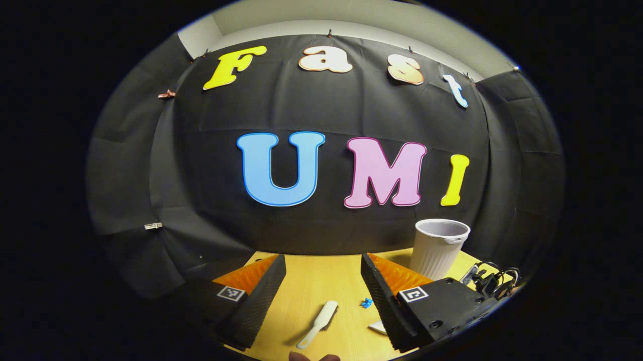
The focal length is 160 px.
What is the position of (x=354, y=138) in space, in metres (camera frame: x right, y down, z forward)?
(0.113, -0.174, 0.514)

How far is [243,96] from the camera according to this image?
47.7cm

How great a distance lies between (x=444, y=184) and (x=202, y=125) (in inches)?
42.57

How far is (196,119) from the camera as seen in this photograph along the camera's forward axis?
0.473 metres

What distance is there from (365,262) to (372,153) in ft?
1.548

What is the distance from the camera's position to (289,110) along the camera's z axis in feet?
1.624

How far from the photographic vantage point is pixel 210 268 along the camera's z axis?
538 mm

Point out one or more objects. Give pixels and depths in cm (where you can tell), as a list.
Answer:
- blue scrap (366, 302): 38.6 cm
- broom (321, 319)
- bin (439, 245): 36.1 cm

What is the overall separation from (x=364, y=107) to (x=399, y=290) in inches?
23.34

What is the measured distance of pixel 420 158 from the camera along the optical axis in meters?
0.543

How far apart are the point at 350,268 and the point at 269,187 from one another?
518 mm

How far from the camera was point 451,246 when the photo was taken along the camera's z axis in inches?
13.27

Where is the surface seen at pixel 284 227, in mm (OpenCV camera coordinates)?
(-144, 192, 585)

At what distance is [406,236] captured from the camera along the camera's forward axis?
2.099 feet

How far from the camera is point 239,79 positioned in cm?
46.7
